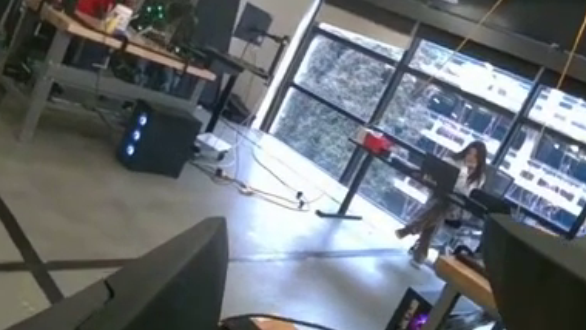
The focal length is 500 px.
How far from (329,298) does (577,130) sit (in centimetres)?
255.5

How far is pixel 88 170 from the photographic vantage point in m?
3.31

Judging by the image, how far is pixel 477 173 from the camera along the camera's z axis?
14.044 feet

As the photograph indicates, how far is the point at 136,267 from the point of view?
0.08 meters

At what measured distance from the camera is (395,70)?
4982mm

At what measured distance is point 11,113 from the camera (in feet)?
12.01

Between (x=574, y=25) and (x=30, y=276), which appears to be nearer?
(x=30, y=276)

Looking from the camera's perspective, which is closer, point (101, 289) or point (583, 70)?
point (101, 289)

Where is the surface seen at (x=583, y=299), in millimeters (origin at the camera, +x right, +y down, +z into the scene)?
(43, 20, 72)

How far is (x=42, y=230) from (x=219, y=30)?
83.00 inches

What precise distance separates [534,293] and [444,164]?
4.38 meters

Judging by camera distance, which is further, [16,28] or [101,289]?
[16,28]

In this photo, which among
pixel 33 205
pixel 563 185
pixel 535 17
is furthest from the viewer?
pixel 535 17

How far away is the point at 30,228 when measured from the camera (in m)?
2.40

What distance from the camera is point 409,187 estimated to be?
476.0cm

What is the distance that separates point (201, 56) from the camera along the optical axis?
150.61 inches

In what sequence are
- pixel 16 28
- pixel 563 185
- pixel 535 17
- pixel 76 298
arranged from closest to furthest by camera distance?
1. pixel 76 298
2. pixel 16 28
3. pixel 563 185
4. pixel 535 17

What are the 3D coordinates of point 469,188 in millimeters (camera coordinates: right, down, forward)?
(1518, 204, 4232)

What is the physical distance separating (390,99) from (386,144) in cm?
51.6

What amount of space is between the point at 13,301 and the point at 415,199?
3.55 meters

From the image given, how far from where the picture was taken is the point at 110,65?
359.5 cm

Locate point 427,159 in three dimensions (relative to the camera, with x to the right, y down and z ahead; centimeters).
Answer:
(119.4, -4.9, 436.5)

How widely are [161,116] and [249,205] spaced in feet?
3.31
